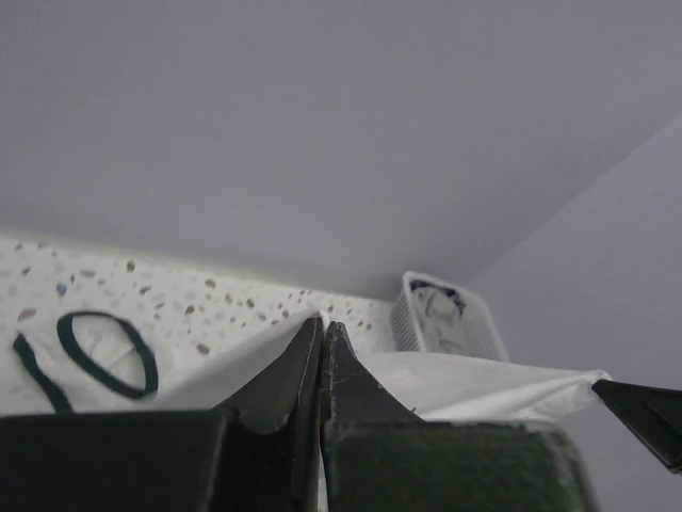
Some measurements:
(1) Need depth of the surface at x=132, y=100 from the camera. In meters, please. No need to be exact. Just the number.
Solution: 0.50
(2) Find the depth of the surface at x=575, y=60. In meters, please. No need to be exact. Just the number.
Solution: 0.61
(3) How far is the surface at x=382, y=269 to the surface at x=189, y=301 (meters)? No need to be exact. Just the number.
Solution: 0.42
(4) What is the true 3D distance from the surface at x=132, y=100 to the surface at x=644, y=24 (meters)? No need to be exact. Just the number.
Solution: 0.71
(5) How far is the surface at x=109, y=217 away from the surface at x=491, y=38 (meters)? No need to be exact. Just the number.
Solution: 0.61
(6) What's the camera depth reading for the surface at x=189, y=301 (meters)? No need to be exact. Just the number.
Solution: 0.67
(7) Tell me how far into the scene the surface at x=382, y=269 sits, measured from the camera. In meters, please. No need to be exact. Just the number.
Solution: 0.92
(8) For this image, determine the depth of the surface at x=109, y=217. In meters, please. No need to be exact. Just the number.
Solution: 0.63
